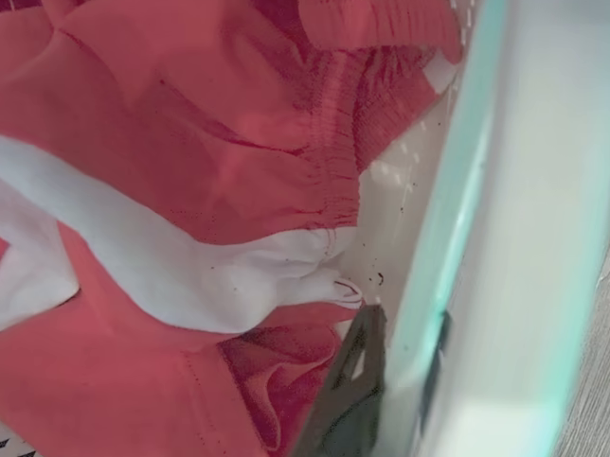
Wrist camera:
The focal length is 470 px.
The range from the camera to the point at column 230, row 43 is 18.0 cm.
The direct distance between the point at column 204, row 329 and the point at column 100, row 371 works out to 6.5 cm.
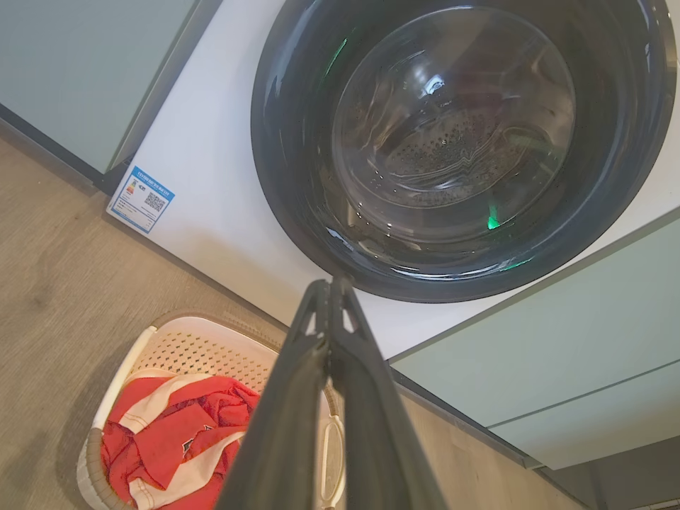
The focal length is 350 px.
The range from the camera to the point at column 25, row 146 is 54.9 cm.
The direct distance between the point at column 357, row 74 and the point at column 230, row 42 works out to 14.9 cm.
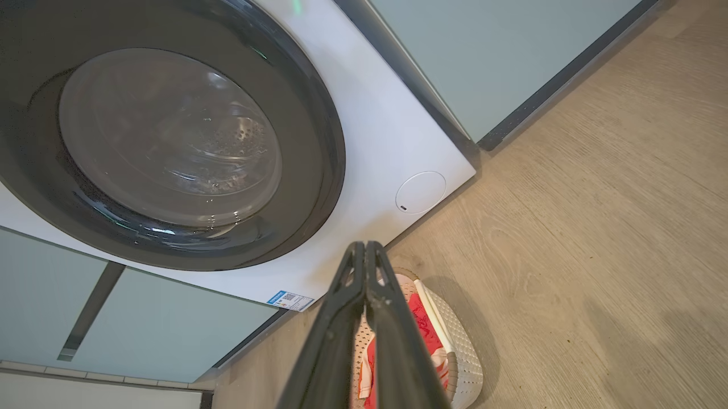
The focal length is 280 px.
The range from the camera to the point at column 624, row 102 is 47.2 cm.
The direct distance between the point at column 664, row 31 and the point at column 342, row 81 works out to 59.6 cm.
